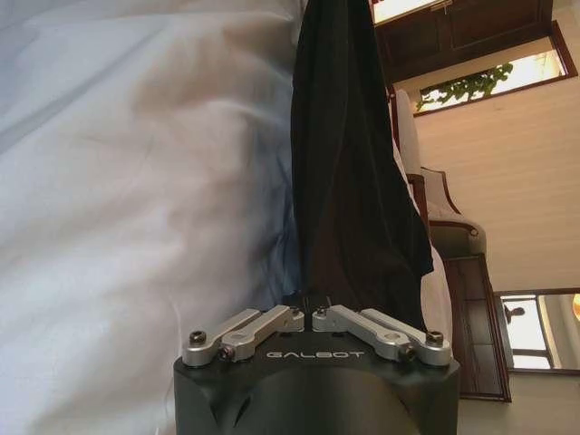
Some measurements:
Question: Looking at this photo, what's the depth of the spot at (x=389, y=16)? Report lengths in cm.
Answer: 434.3 cm

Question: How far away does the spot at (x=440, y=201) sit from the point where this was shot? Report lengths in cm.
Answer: 374.3 cm

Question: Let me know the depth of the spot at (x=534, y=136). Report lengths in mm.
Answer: 3704 mm

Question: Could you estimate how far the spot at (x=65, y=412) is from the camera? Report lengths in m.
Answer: 0.153 m

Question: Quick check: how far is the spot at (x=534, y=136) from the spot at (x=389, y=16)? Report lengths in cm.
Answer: 220.6 cm

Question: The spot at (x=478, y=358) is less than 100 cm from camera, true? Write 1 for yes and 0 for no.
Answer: 0

